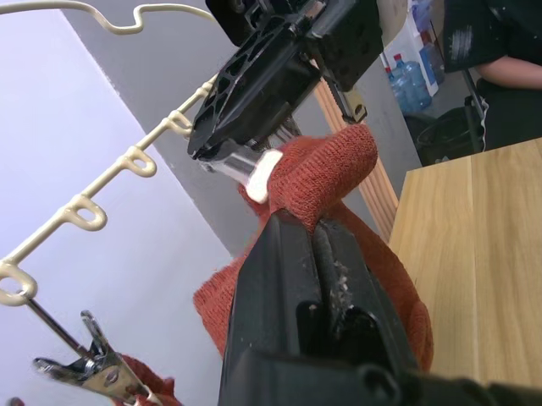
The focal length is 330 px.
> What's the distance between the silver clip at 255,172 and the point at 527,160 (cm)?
49.9
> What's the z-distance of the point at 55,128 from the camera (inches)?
28.7
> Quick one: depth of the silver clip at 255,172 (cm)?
11.9
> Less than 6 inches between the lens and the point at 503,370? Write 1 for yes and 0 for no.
0
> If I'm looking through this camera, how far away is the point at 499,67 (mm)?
894
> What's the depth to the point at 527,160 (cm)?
46.1
